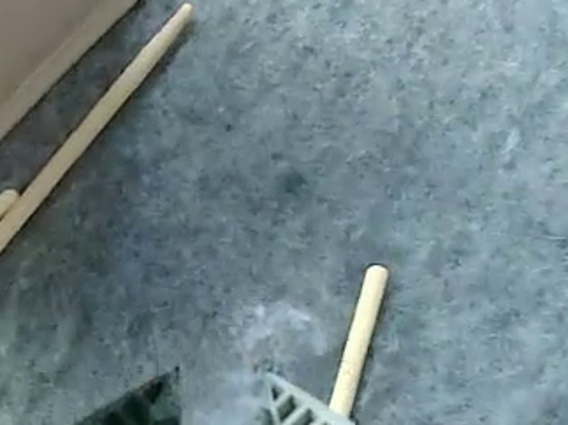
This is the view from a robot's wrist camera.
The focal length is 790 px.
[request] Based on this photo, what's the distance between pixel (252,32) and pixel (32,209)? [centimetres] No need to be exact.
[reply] Around 8 centimeters.
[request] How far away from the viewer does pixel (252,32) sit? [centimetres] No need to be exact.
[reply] It's about 23 centimeters away.
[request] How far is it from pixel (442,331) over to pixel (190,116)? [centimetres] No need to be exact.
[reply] That's roughly 9 centimeters.
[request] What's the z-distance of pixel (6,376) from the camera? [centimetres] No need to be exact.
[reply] Looks like 21 centimeters.
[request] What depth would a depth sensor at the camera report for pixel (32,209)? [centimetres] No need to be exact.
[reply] Somewhere near 22 centimeters.
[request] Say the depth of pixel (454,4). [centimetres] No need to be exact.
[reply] I'd estimate 22 centimeters.
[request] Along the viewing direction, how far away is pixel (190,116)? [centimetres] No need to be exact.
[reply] Somewhere near 23 centimeters.
